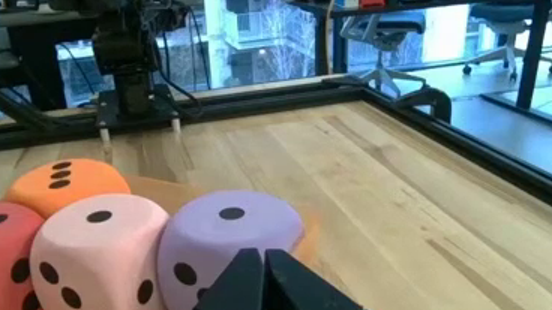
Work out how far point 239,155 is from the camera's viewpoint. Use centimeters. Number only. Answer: 61.9
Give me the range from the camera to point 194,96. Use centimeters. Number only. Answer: 82.2
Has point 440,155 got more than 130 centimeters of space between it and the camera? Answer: no
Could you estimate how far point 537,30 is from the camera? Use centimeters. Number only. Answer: 323.8
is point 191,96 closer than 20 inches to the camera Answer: no
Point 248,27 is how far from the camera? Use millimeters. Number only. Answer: 3372
